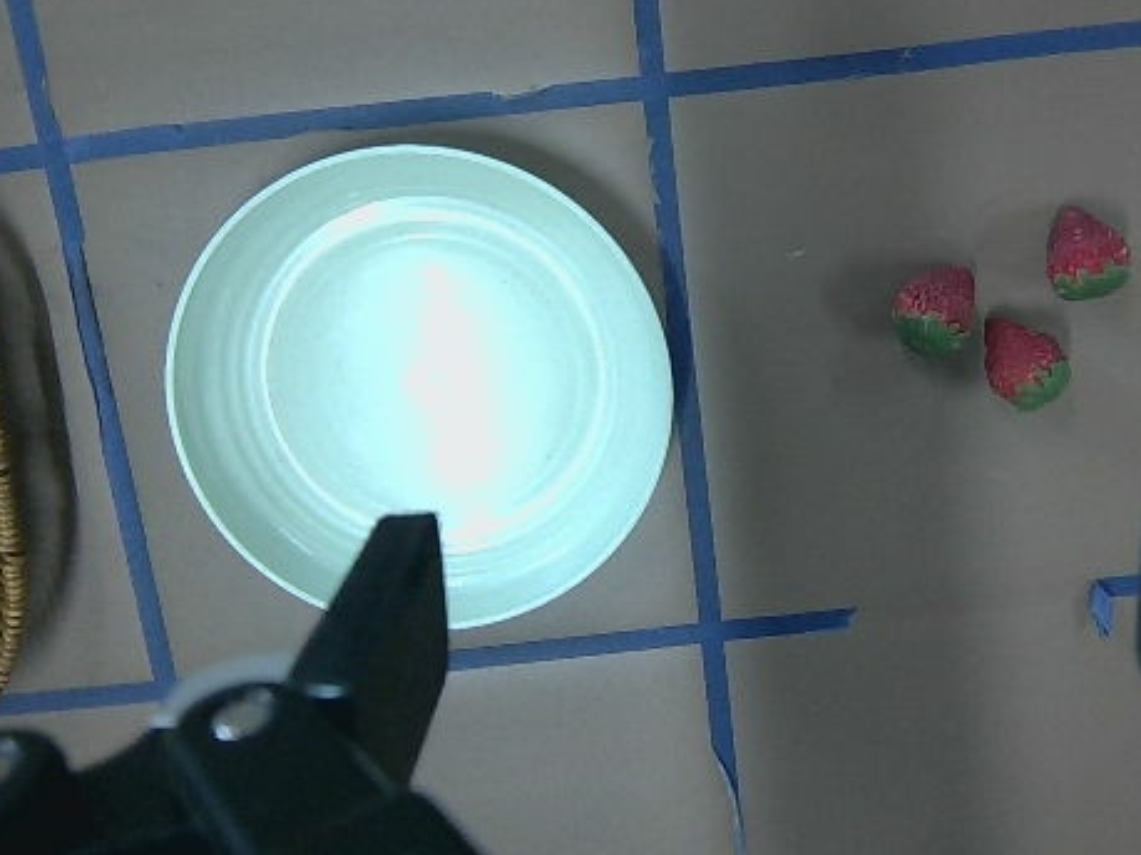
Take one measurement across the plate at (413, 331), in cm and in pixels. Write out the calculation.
True size ~ 19.6 cm
Opposite edges: (170, 343), (668, 423)
Apparent size = sqrt((668 - 170)**2 + (423 - 343)**2) = 504 px
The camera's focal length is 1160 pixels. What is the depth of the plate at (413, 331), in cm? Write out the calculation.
Depth = focal length * true size / apparent size = 1160 * 19.6 / 504 = 45.1 cm
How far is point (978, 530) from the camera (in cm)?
49.8
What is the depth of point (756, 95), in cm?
45.7
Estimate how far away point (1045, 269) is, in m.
0.474
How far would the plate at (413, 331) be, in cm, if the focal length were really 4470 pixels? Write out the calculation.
Depth = focal length * true size / apparent size = 4470 * 19.6 / 504 = 173.8 cm
